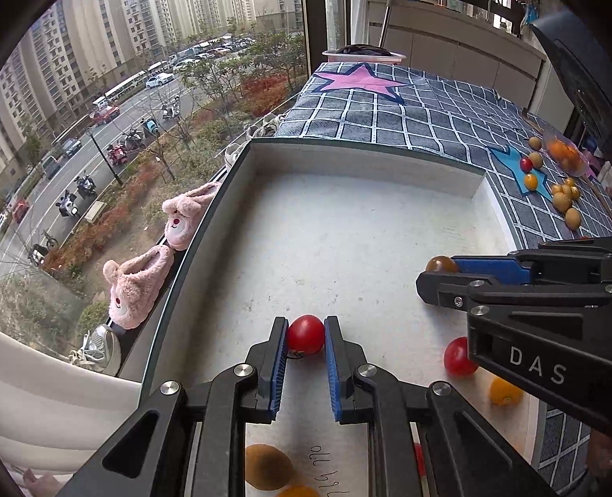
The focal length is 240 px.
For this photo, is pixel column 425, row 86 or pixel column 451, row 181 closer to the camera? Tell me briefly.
Closer: pixel column 451, row 181
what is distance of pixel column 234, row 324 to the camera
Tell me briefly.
Approximately 5.2 in.
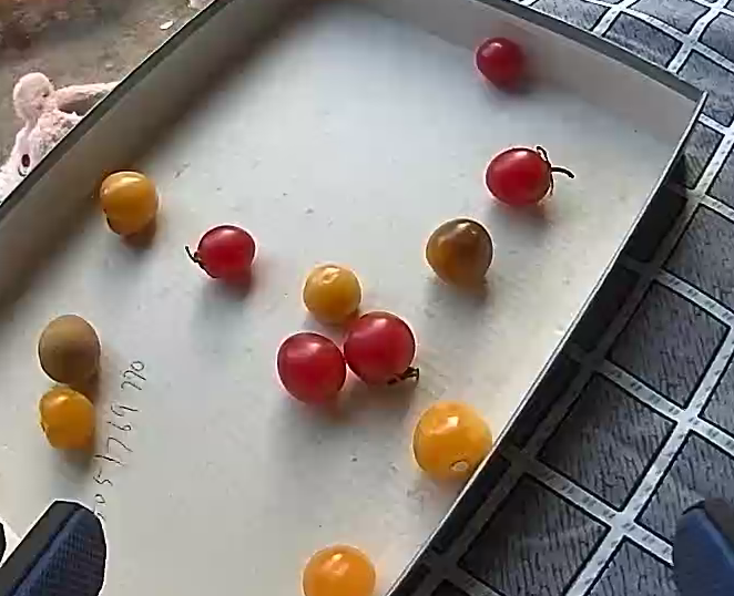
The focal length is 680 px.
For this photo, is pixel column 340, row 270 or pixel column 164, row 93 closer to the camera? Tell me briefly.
Closer: pixel column 340, row 270
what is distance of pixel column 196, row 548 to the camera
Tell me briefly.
Approximately 8.1 in.
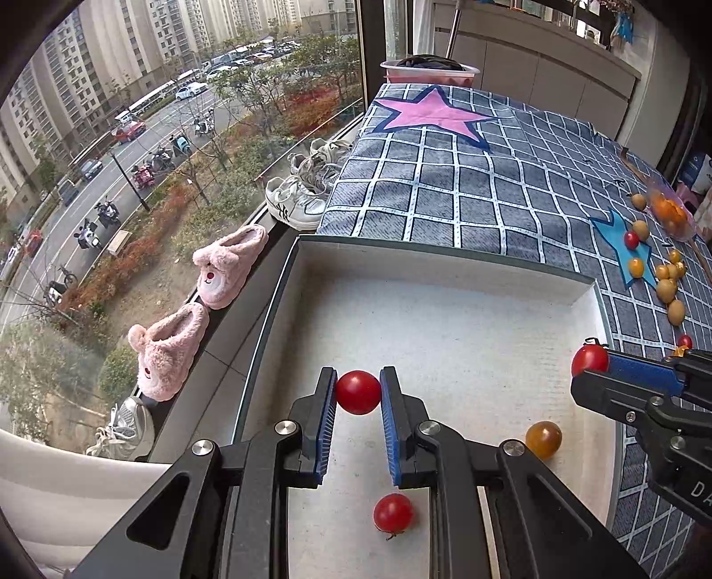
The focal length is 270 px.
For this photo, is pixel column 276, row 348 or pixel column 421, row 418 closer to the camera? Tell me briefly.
Closer: pixel column 421, row 418
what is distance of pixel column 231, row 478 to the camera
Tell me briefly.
Approximately 2.5 in.
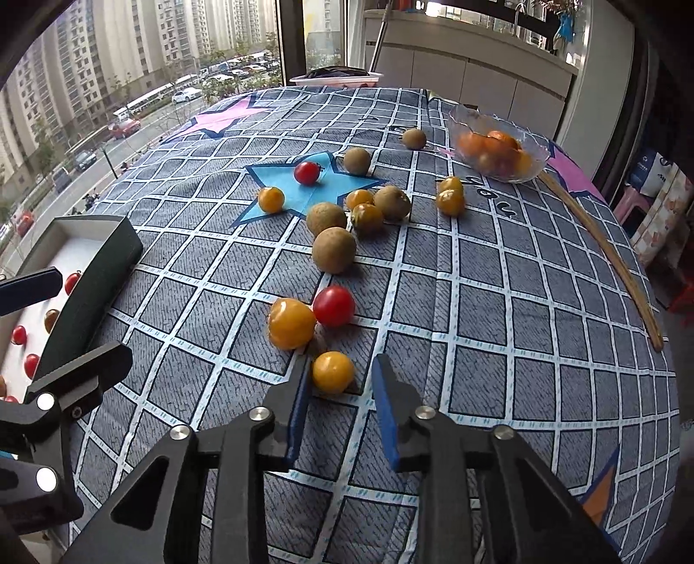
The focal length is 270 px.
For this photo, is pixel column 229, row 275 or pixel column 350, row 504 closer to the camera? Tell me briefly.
Closer: pixel column 350, row 504
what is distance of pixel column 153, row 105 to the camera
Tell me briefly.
Approximately 99.6 in.
